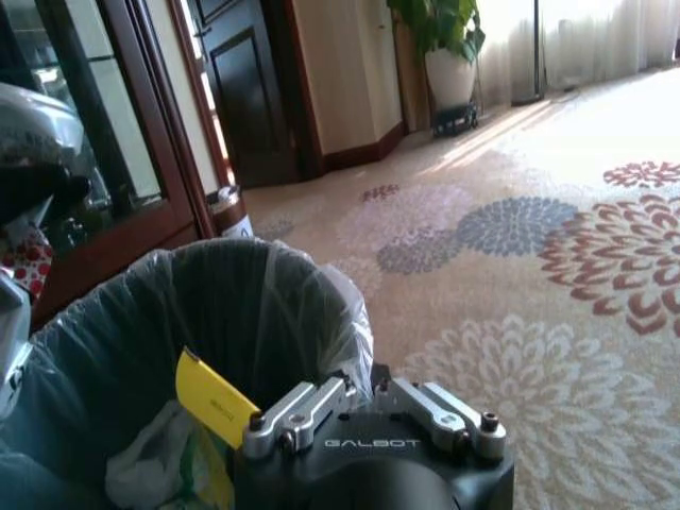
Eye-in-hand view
Tell me the distance from the viewpoint to the surface at (283, 123). ~2.31 m.
how far is the surface at (497, 55) from the surface at (547, 485) in real life ~2.71 m.
The surface at (82, 233) is it farther from camera than the surface at (117, 342)? Yes.
How long would a straight line from the surface at (283, 123) to the surface at (515, 250) be? ~1.74 m.
what's the real distance the surface at (82, 233) to the surface at (260, 33) ~1.80 m.
I'd like the distance from the camera to the surface at (515, 250). ~0.97 m.
